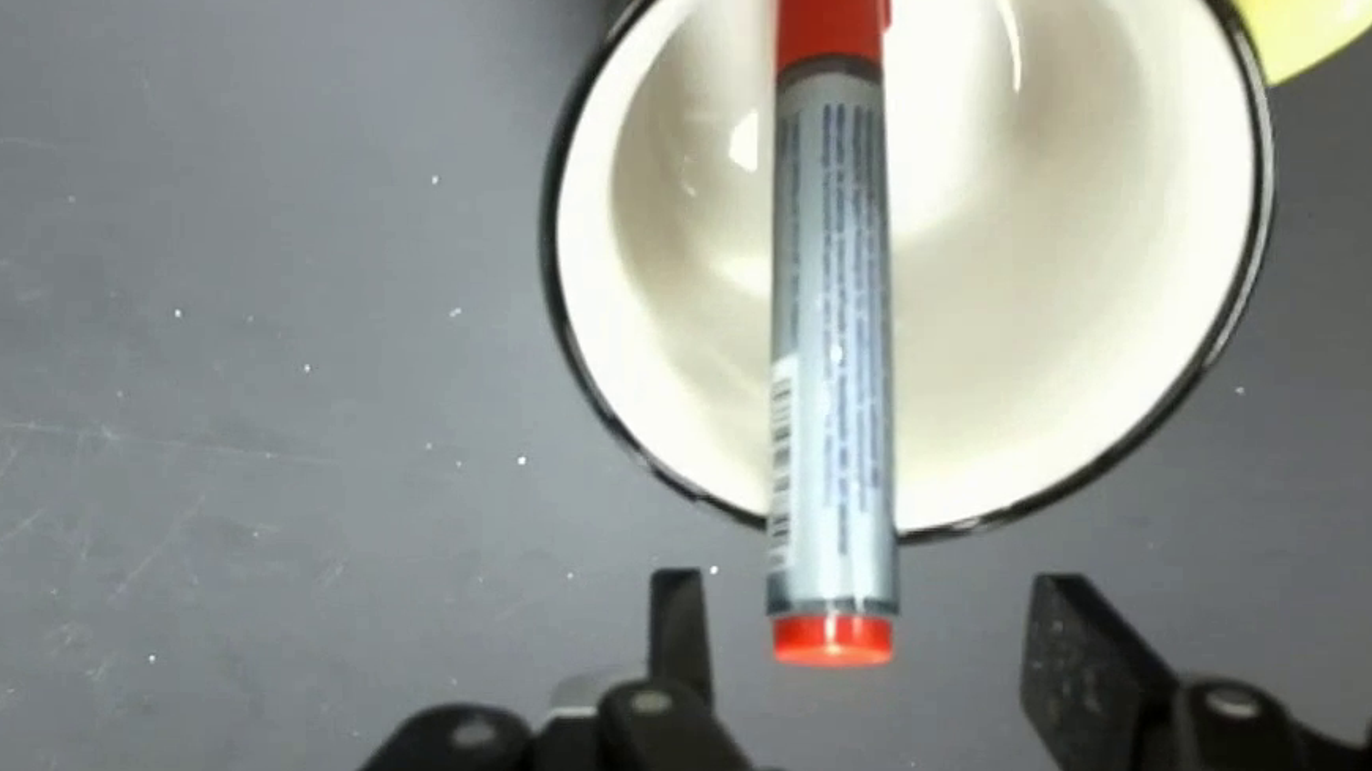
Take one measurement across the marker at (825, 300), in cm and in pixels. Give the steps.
True size ≈ 1.7 cm
Opposite edges: (773, 300), (888, 300)
Apparent size = 888 - 773 = 115 px
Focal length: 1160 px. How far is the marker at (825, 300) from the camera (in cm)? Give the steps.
Distance from the camera = focal length · true size / apparent size = 1160 · 1.7 / 115 = 17.1 cm
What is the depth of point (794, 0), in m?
0.183
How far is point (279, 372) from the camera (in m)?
0.267
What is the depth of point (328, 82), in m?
0.229
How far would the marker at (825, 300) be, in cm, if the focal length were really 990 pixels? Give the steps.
Distance from the camera = focal length · true size / apparent size = 990 · 1.7 / 115 = 14.6 cm
